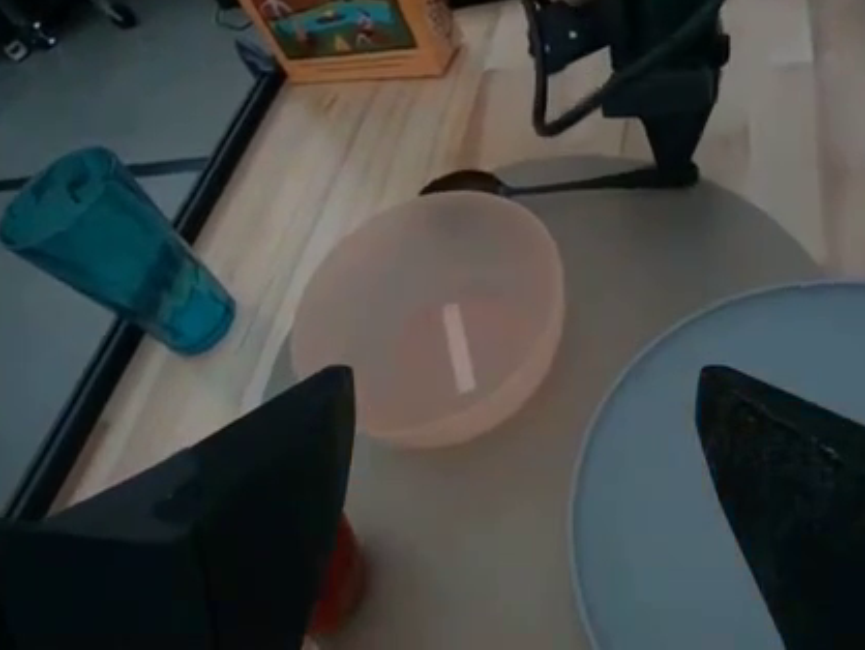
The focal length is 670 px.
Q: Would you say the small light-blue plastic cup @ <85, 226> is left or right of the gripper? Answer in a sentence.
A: Relative to my fingers, the small light-blue plastic cup @ <85, 226> is on my left.
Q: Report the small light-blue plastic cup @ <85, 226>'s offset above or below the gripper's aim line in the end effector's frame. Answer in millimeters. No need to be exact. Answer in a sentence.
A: The up/down move of the end effector in its own frame that lines it up with the small light-blue plastic cup @ <85, 226> is 56 millimetres down.
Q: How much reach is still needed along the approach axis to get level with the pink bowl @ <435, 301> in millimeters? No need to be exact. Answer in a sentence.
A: The gripper's remaining advance to be level with the pink bowl is 349 millimetres.
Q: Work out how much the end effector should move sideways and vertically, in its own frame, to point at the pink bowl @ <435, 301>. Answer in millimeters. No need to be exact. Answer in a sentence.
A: To center the pink bowl @ <435, 301> on the tool axis, the gripper moves 39 millimetres left and 120 millimetres down.
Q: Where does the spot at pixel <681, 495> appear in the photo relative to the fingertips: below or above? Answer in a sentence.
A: In the photo, the spot at pixel <681, 495> is below the fingertips.
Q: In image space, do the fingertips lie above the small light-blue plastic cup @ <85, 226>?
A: No.
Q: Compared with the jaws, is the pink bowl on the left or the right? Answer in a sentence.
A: In this image, the pink bowl sits on the gripper's left.
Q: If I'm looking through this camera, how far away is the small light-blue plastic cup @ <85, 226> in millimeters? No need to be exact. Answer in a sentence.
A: As far as I can tell, the small light-blue plastic cup @ <85, 226> is 426 millimetres from the camera.
